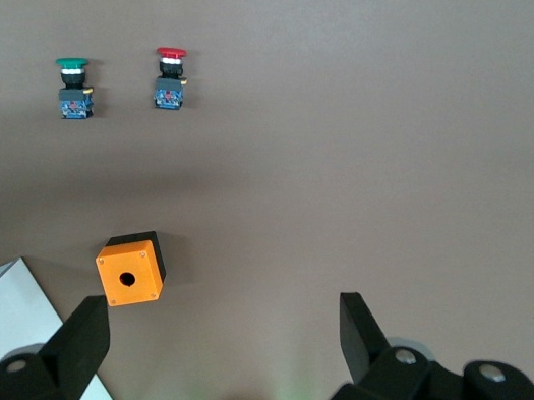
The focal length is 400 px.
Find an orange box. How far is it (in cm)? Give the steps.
Location: (129, 263)
Edges: (123, 236), (139, 301)
Size in the image = sqrt((139 - 123)**2 + (301 - 236)**2) = 67 px
Actual size ~ 9.6 cm
Distance = focal length * actual size / size in the image = 400 * 9.6 / 67 = 57.3 cm
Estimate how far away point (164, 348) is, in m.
0.65
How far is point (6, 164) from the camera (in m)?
0.56
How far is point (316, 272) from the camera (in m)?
0.62
